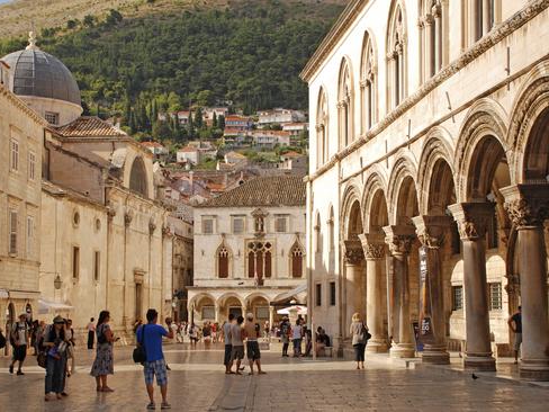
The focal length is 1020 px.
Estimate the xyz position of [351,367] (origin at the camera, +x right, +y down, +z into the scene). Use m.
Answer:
(2.27, 4.75, 29.93)

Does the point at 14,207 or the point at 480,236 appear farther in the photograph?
the point at 14,207

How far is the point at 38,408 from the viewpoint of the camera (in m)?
17.4

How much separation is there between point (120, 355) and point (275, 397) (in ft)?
86.7

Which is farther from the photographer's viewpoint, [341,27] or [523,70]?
[341,27]

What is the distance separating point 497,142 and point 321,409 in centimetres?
880

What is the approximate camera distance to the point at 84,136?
202 feet

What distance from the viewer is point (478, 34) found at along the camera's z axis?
23.2 m

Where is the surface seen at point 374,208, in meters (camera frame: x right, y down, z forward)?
(3.34, 0.09, 34.09)

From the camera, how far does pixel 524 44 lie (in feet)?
64.4

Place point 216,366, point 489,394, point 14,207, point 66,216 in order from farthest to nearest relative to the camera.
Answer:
point 66,216
point 14,207
point 216,366
point 489,394

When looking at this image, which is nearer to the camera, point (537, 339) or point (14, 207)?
point (537, 339)

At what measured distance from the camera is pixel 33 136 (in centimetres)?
4342

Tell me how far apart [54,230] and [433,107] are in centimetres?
2581

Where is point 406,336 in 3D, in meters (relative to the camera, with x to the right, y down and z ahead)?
(3.89, 3.82, 29.93)

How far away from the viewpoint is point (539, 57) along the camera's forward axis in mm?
18796

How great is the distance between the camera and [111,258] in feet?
189

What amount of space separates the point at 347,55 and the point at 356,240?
692 cm

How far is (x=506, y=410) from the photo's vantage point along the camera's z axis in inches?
612

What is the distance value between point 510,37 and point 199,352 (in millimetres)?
29199

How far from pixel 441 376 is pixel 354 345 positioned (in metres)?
4.85

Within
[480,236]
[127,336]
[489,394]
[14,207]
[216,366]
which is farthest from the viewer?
[127,336]

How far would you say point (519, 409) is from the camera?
15659mm
